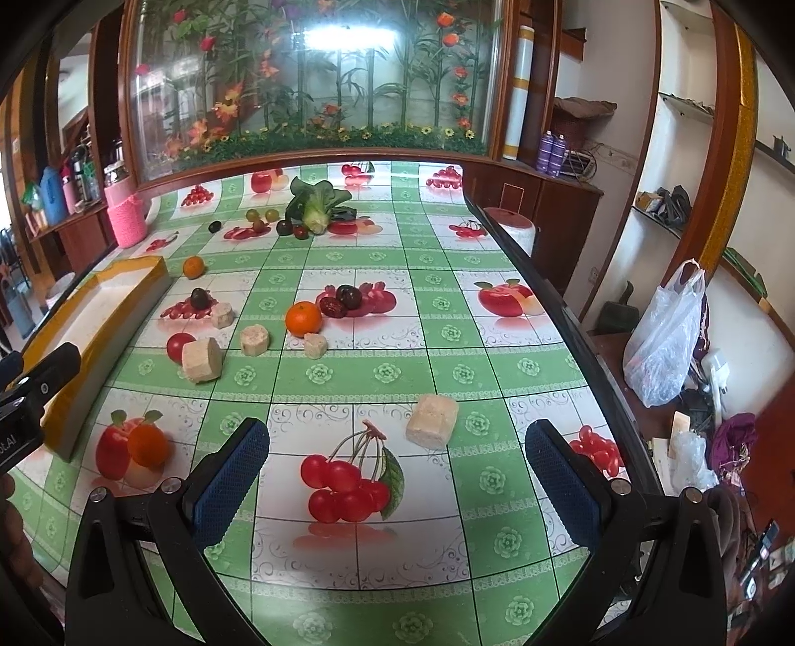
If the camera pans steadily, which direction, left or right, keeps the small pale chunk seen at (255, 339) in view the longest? left
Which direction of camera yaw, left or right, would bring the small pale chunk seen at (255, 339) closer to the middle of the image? left
